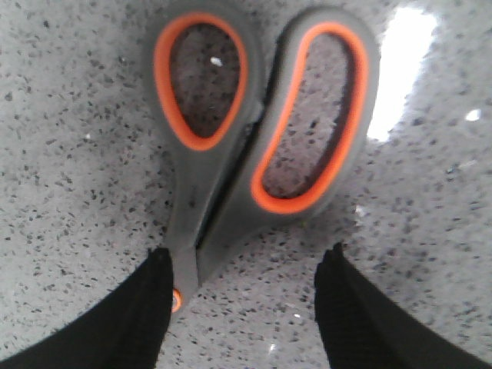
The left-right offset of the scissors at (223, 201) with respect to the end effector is 0.8 cm to the left.
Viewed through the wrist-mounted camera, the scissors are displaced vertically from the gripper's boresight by 1.3 cm up.
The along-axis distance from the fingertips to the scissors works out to 2.6 cm.
